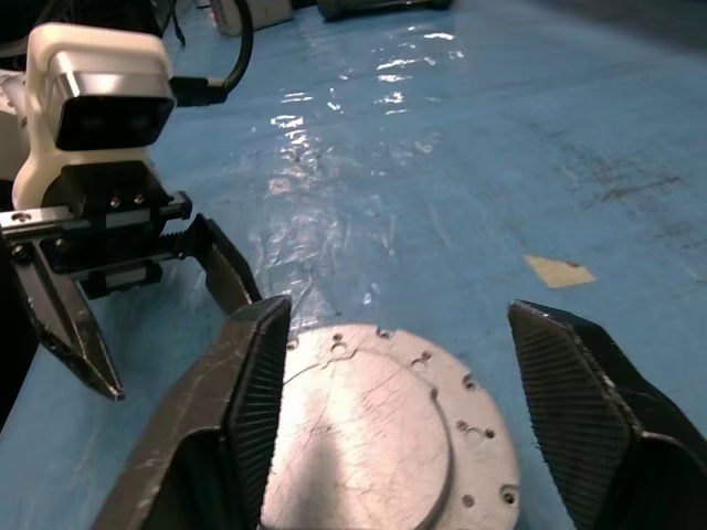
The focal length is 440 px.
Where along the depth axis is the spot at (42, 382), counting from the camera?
From the lens, the spot at (42, 382) is about 0.219 m away.
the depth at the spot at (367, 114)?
Measured from the camera, the spot at (367, 114) is 0.410 m away.
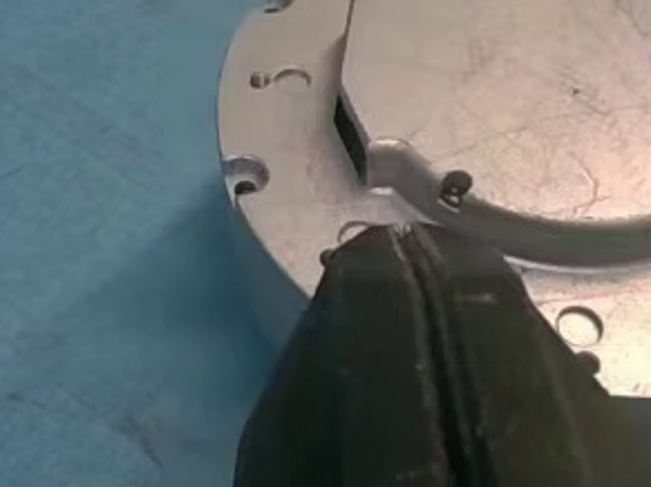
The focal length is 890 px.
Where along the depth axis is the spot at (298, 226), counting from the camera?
From the lens, the spot at (298, 226) is about 0.111 m away.
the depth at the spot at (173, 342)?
Measured from the camera, the spot at (173, 342) is 0.136 m away.
